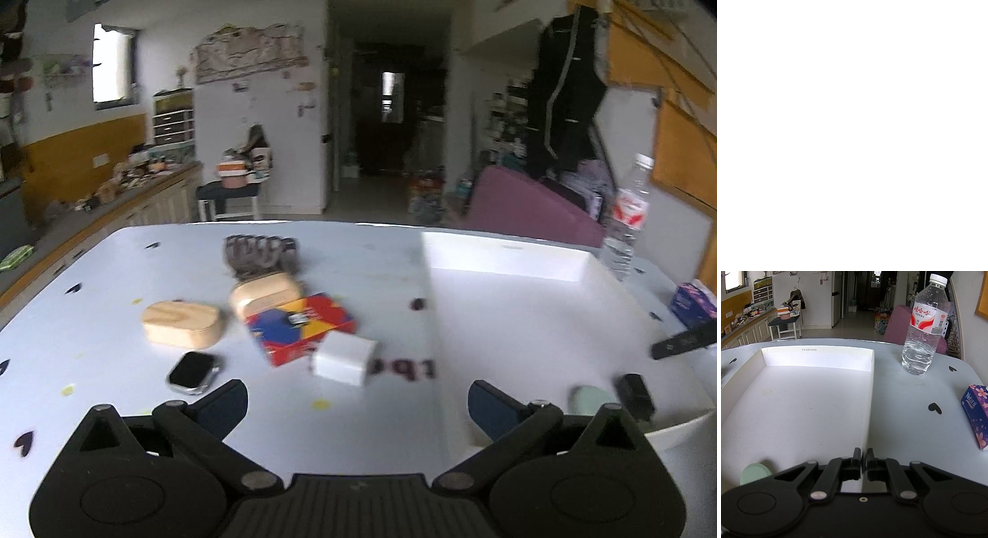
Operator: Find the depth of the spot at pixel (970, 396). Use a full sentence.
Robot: Measured from the camera, the spot at pixel (970, 396) is 0.22 m away.
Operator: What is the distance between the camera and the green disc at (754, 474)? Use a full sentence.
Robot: Seen from the camera, the green disc at (754, 474) lies at a depth of 0.14 m.
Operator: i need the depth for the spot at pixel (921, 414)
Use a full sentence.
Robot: The spot at pixel (921, 414) is at a depth of 0.24 m.
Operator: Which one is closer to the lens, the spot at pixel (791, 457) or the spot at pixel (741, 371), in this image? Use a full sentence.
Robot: Between the spot at pixel (791, 457) and the spot at pixel (741, 371), the lens is nearest to the spot at pixel (791, 457).
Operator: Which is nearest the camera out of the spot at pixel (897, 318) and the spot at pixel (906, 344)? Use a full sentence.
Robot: Of the spot at pixel (897, 318) and the spot at pixel (906, 344), the camera is closer to the spot at pixel (906, 344).
